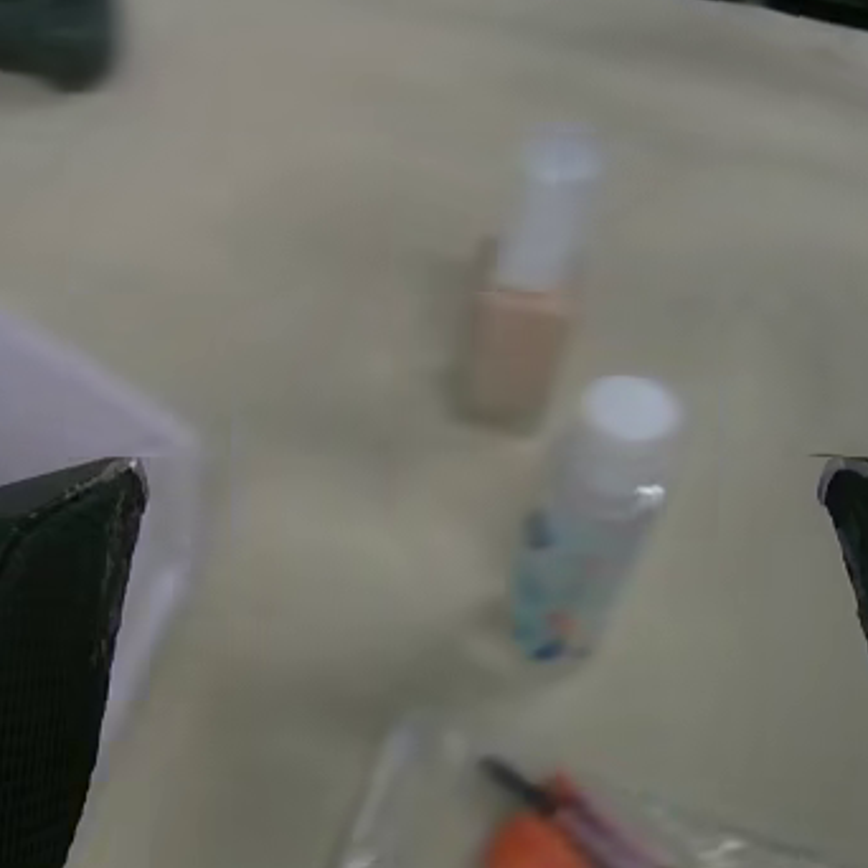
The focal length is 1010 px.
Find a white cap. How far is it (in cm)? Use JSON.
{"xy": [628, 427], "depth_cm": 23.7}
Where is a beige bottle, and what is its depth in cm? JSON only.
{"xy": [526, 265], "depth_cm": 32.1}
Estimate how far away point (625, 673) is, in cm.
30.0
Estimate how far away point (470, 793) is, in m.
0.272
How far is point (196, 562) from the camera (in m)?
0.317
